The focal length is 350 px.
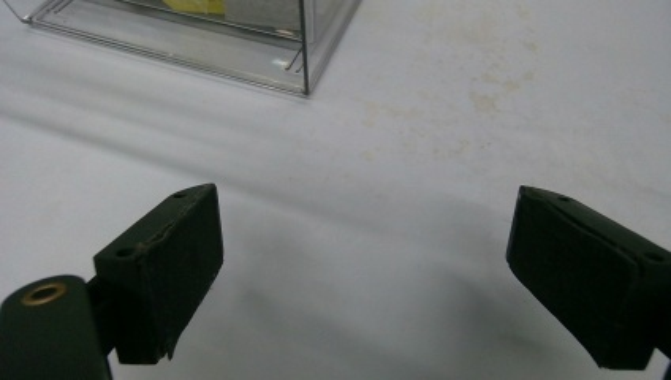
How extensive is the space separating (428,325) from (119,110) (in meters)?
0.149

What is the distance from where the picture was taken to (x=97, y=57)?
164mm

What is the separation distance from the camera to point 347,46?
6.61 inches

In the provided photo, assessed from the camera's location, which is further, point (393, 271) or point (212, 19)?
point (212, 19)

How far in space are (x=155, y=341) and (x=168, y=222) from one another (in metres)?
0.022

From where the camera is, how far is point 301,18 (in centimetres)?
11.6

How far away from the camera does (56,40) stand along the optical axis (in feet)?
0.555

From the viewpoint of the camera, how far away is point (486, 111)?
14.8 centimetres

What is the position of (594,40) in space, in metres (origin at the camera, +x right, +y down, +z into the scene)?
(0.132, -0.076, 0.174)

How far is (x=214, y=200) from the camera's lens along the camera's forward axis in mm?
85

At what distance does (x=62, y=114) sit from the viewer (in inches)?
5.74

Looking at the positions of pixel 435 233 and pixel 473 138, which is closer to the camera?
pixel 435 233

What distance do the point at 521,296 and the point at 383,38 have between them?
0.429ft

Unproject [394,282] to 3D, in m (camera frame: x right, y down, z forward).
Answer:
(0.019, 0.030, 0.112)

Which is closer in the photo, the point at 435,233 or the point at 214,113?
the point at 435,233

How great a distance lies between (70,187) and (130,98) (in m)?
0.046

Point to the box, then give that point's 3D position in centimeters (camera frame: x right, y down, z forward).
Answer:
(238,40), at (-4.8, -7.4, 16.9)

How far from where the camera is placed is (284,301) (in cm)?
10.8
